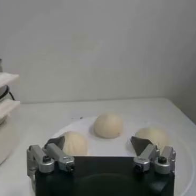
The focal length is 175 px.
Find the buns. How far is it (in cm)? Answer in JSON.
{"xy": [108, 125], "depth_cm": 45.7}
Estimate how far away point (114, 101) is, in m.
0.720
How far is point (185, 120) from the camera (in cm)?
56.1
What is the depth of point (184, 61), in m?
0.662
